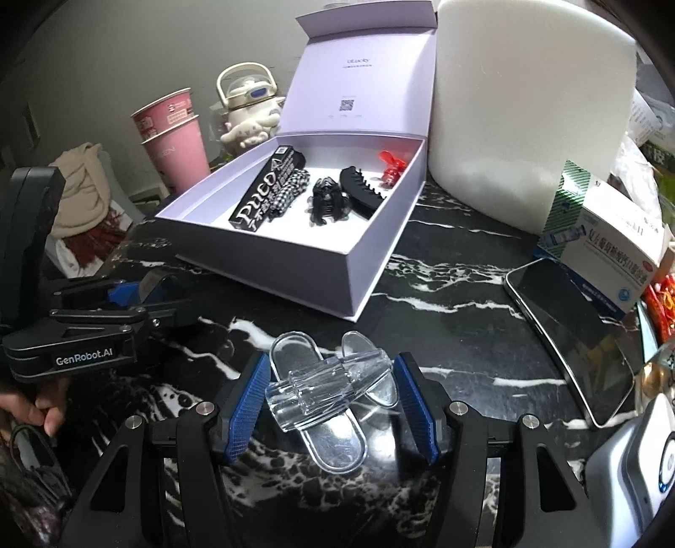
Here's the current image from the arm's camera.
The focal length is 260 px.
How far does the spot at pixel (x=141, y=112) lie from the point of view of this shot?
Roughly 19.1 centimetres.
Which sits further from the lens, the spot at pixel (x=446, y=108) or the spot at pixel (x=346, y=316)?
It's the spot at pixel (x=446, y=108).
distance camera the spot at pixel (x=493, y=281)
The camera is 17.9 centimetres from the spot at pixel (x=493, y=281).
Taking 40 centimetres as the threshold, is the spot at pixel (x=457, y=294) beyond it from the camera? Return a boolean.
False
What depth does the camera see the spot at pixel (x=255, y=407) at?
9.1 centimetres.
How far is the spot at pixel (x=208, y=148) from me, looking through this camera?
Somewhere near 64.7 centimetres.
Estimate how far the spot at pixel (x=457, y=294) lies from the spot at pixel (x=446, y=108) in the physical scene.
21.5 centimetres or so.
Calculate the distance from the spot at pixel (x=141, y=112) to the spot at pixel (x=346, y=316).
Close to 32.8 centimetres.
